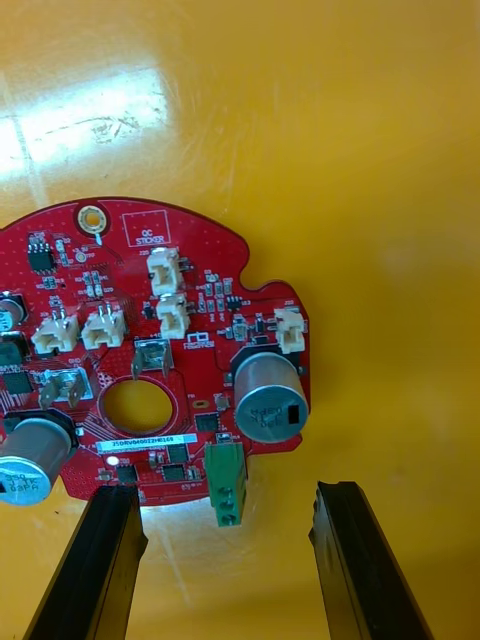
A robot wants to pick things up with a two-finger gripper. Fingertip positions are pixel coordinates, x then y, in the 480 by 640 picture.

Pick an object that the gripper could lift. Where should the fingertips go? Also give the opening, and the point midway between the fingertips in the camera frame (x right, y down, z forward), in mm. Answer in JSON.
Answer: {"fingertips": [[141, 497], [316, 473]], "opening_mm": 50, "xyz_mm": [0, 50, 111]}

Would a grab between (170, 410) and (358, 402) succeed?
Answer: Yes

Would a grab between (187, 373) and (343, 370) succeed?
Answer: Yes

